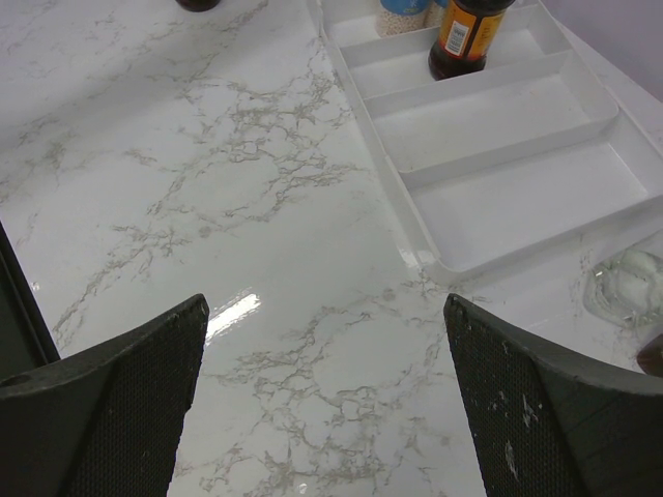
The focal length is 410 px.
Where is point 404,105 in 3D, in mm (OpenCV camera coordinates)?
(85, -165, 460)

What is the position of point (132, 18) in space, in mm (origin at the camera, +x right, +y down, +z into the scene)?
(-260, -304, 526)

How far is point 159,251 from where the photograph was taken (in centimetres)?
40.3

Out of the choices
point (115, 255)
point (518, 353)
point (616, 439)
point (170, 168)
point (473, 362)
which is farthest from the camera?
point (170, 168)

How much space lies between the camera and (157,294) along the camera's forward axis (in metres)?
0.39

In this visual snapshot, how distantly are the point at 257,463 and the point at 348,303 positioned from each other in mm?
157

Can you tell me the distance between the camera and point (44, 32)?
51.4cm

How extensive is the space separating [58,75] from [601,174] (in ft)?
2.12

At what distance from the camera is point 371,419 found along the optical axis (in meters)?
0.35

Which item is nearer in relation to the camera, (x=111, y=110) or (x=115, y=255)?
(x=115, y=255)

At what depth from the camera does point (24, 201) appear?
0.42 metres

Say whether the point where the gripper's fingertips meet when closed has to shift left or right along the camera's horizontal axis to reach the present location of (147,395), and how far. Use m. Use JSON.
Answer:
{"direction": "left", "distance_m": 0.044}

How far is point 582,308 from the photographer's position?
0.39 metres

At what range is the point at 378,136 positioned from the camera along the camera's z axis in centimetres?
40.9

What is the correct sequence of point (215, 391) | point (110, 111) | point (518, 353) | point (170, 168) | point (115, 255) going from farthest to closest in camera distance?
point (110, 111), point (170, 168), point (115, 255), point (215, 391), point (518, 353)

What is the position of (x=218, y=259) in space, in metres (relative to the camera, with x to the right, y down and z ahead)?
(-0.110, 0.010, 0.400)

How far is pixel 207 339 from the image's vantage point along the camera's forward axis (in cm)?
37.1

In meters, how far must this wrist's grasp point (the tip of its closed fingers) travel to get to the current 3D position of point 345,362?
0.23

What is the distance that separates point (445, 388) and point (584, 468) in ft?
1.01

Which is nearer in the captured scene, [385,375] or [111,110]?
[385,375]

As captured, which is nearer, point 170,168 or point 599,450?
point 599,450

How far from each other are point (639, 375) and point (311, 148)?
40.7 cm

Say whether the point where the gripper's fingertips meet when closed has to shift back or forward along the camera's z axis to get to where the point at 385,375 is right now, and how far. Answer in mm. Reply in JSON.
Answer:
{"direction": "forward", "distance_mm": 212}

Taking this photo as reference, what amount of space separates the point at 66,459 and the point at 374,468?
0.31 metres

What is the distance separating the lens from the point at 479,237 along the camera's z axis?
410mm

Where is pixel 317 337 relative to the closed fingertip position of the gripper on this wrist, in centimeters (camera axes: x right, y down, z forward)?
(-0.9, 6.0, 22.4)

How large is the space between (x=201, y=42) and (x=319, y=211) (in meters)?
0.28
